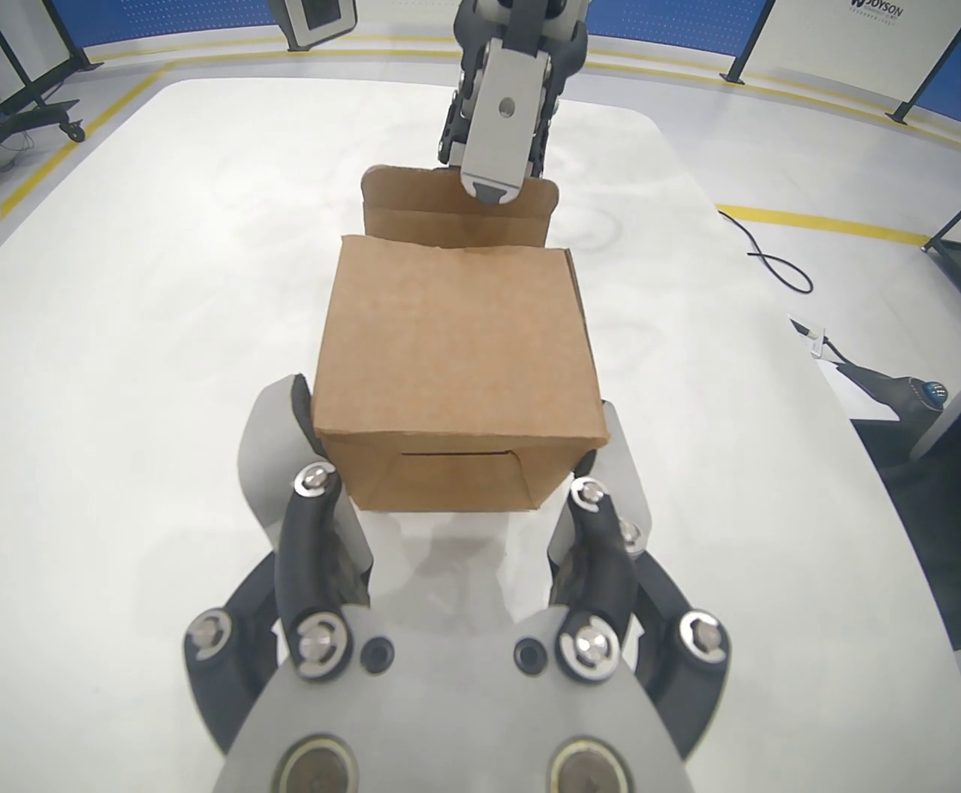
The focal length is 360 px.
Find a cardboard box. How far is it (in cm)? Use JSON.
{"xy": [458, 354], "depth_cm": 10.5}
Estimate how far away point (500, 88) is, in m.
0.112
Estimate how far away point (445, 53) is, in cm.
212.5
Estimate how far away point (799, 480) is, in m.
0.184
